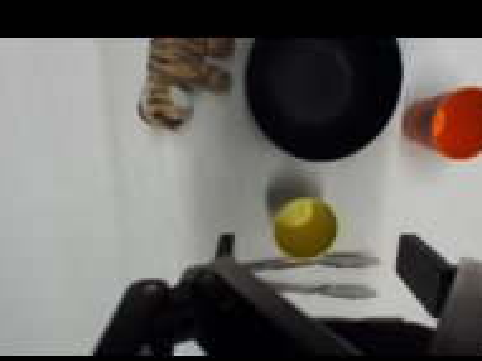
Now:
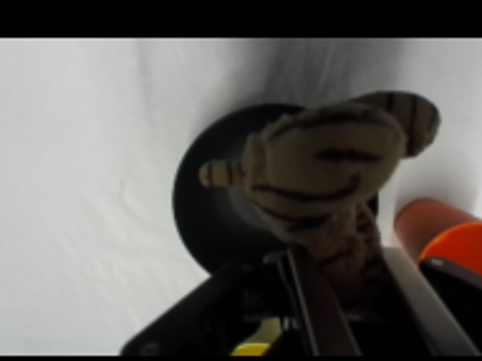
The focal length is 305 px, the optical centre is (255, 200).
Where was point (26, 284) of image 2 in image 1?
[80, 179]
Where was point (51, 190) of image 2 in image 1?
[119, 84]
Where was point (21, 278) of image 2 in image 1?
[75, 173]
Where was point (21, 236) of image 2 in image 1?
[83, 129]
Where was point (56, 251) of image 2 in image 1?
[114, 144]
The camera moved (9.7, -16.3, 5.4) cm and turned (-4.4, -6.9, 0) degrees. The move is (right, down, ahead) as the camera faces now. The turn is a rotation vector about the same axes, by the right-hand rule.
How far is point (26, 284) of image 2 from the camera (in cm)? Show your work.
In image 1: (80, 179)
Lens distortion: small
With the camera's turn undone = (80, 179) rotated by (4.4, 6.9, 0) degrees = (125, 157)
Disparity in y = 157 - 284 = -127 px
Pixels from centre = 157 - 200 = -43 px
Depth = (focal length × move down - pixels from centre × move ahead) / disparity = (305 × (-16.3) - (-43) × 5.4) / (-127) = (-4971.5 - (-232.2)) / (-127) = -4739.3 / (-127) = 37.3 cm
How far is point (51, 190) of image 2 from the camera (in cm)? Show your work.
In image 1: (119, 84)
Lens distortion: small
With the camera's turn undone = (119, 84) rotated by (4.4, 6.9, 0) degrees = (157, 62)
Disparity in y = 62 - 190 = -128 px
Pixels from centre = 62 - 200 = -138 px
Depth = (focal length × move down - pixels from centre × move ahead) / disparity = (305 × (-16.3) - (-138) × 5.4) / (-128) = (-4971.5 - (-745.2)) / (-128) = -4226.3 / (-128) = 33.0 cm
